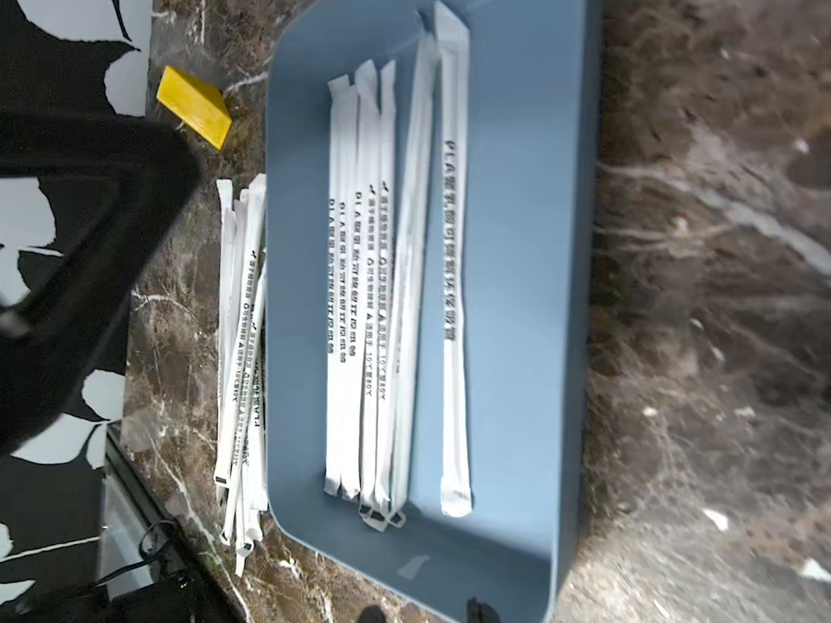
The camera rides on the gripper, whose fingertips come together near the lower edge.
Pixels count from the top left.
How far is the yellow block laterally from where the fingertips are? Measure in cm.
Answer: Close to 18.9cm left.
vertical gripper-frame offset to the yellow block? Measure in cm.
Answer: About 11.5cm up.
10cm forward along the gripper axis — would that still leave it short of the yellow block?
Answer: yep
